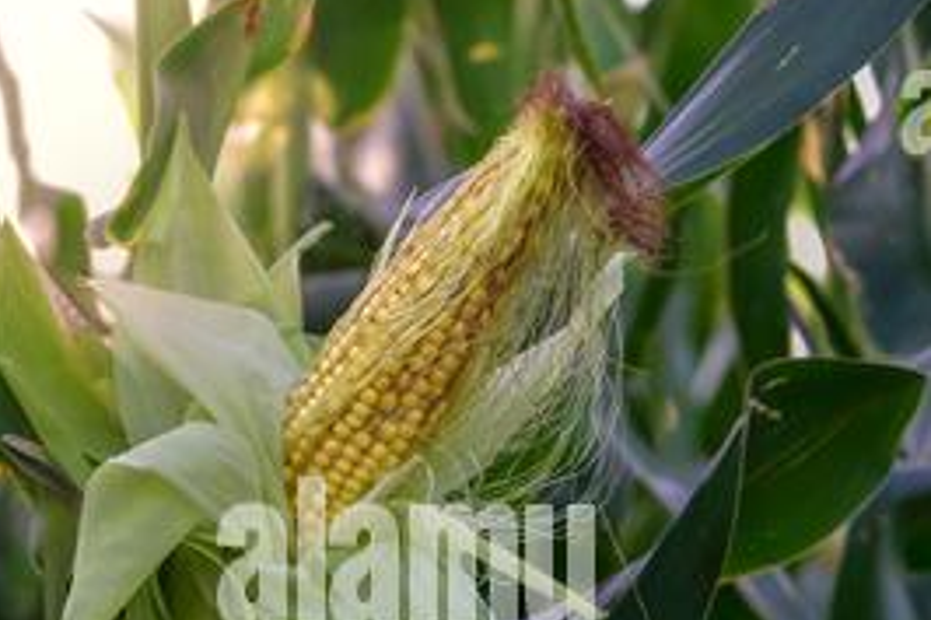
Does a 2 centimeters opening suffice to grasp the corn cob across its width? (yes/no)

No.

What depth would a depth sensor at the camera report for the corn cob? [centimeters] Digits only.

119.0

